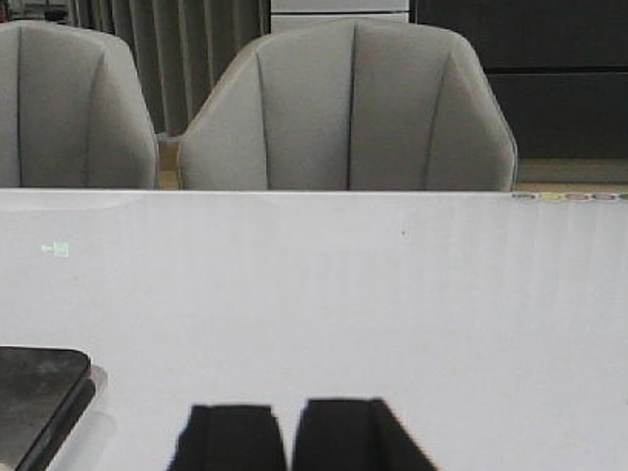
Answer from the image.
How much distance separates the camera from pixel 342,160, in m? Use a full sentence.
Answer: Looking through the camera, pixel 342,160 is about 1.170 m away.
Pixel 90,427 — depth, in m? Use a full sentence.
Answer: Pixel 90,427 has a depth from the camera of 0.449 m.
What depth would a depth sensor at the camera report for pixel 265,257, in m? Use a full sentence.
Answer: The camera depth at pixel 265,257 is 0.701 m.
